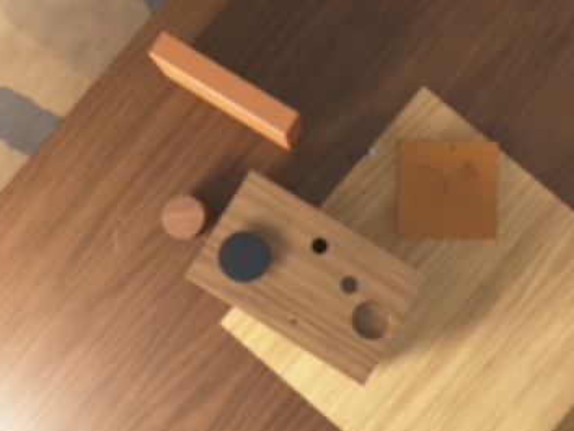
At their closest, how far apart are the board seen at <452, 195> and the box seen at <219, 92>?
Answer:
0.104 metres
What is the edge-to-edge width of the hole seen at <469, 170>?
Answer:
0.019 metres
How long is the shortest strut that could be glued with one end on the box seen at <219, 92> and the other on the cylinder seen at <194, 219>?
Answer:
0.098 metres
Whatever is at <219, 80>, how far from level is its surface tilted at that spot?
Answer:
0 deg
